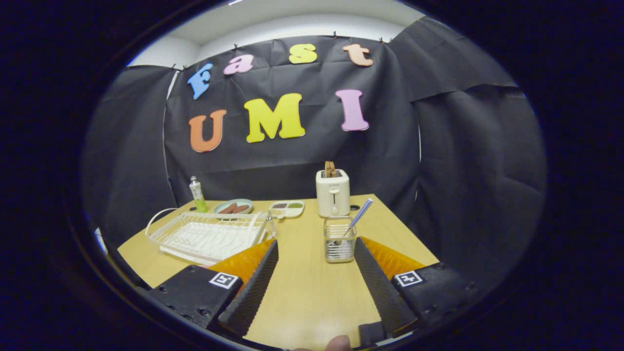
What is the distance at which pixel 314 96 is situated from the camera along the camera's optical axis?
31.56 inches

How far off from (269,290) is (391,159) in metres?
0.947

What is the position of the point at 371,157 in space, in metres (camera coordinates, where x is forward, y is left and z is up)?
(0.884, -0.326, 0.150)

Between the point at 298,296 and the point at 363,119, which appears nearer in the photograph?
the point at 298,296

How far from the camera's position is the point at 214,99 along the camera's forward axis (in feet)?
2.438

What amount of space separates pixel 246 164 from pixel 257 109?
37.8cm

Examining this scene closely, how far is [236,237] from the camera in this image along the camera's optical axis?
0.425m

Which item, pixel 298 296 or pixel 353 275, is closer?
pixel 298 296

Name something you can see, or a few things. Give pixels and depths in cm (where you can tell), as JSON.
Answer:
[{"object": "white divided tray", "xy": [286, 208], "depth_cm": 67.9}, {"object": "green-capped tube", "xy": [197, 194], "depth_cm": 60.2}, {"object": "pale green dish", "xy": [233, 206], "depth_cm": 69.6}, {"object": "spoon", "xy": [358, 217]}, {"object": "clear wire-lined basket", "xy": [340, 240]}, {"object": "cream toaster", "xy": [333, 192], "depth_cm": 54.9}]

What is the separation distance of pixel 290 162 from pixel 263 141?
0.208 m

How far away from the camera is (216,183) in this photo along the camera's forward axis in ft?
2.811

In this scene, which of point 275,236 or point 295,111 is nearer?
point 275,236

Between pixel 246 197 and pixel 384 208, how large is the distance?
0.767 metres

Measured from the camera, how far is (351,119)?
0.829m

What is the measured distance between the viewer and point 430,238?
69.1 cm

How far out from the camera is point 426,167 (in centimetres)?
77.9

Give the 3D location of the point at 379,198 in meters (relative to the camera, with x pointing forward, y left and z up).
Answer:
(0.930, -0.396, -0.136)

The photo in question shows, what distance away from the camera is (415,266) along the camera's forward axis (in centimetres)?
7.7
